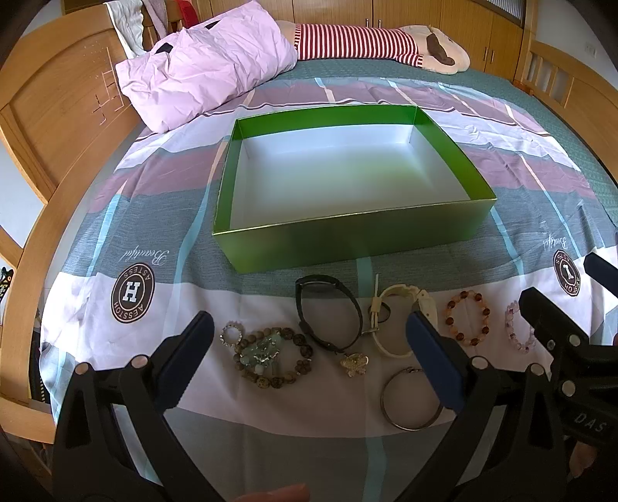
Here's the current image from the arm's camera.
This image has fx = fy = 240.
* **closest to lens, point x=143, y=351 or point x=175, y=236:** point x=143, y=351
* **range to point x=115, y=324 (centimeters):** 20.9
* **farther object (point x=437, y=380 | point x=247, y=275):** point x=247, y=275
